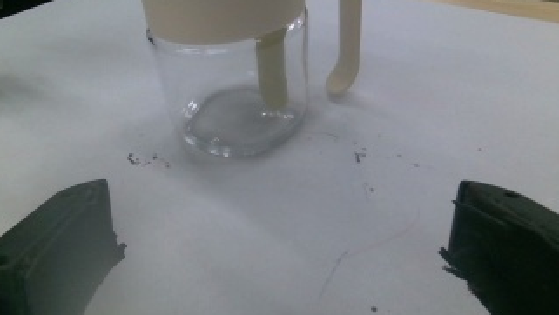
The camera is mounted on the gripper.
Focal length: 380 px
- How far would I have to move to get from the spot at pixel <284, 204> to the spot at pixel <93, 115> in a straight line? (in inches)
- 6 inches
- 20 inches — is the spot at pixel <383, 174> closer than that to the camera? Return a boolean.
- True
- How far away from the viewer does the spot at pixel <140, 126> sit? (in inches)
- 10 inches
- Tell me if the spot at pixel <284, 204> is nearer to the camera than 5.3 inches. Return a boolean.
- False
